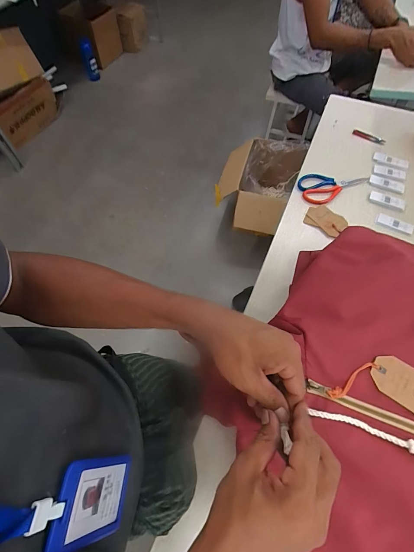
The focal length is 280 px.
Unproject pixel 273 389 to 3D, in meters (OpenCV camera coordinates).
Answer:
(0.065, 0.110, 0.274)

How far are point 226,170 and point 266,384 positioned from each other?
159.8 centimetres

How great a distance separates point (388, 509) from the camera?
30.9 cm

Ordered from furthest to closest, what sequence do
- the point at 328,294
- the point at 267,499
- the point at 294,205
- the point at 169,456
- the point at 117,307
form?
the point at 294,205, the point at 328,294, the point at 169,456, the point at 117,307, the point at 267,499

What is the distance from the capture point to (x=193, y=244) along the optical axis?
1.75m

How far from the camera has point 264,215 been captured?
1.39m

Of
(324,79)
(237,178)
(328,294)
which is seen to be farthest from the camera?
(237,178)

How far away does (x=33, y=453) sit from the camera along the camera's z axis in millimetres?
218

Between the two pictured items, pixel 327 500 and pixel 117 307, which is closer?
pixel 327 500

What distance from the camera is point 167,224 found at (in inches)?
68.16

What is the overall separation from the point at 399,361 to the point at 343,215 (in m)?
0.43

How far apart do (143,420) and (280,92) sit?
5.344ft

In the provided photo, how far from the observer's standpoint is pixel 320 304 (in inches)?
16.95

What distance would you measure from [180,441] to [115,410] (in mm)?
105

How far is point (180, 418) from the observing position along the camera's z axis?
1.366ft

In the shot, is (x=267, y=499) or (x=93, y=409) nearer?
(x=267, y=499)

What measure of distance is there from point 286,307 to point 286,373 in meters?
0.20

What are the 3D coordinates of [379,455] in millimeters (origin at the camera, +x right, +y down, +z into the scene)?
(206, 215, 338)

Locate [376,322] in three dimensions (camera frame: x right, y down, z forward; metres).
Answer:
(0.251, 0.068, 0.416)

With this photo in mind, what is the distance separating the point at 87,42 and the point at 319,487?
2.72 m

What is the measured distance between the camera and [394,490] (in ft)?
1.04

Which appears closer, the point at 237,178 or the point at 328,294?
the point at 328,294

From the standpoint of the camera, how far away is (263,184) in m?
1.74
